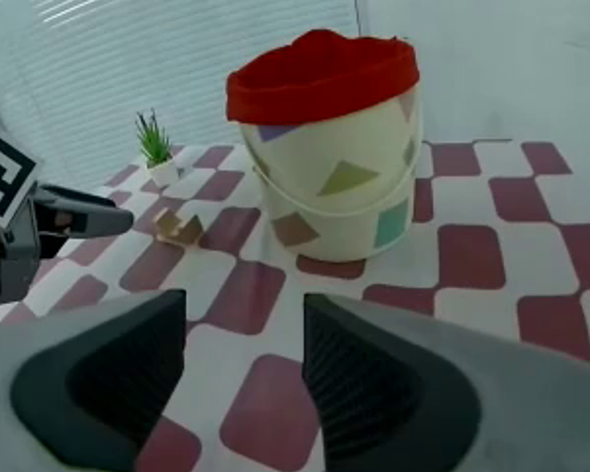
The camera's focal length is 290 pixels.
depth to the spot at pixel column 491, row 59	0.63 metres
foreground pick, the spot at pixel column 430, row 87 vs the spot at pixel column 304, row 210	The spot at pixel column 304, row 210
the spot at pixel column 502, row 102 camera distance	0.67 metres
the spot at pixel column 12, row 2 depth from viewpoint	0.38 metres
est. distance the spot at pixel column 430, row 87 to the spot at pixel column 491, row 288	0.72 metres
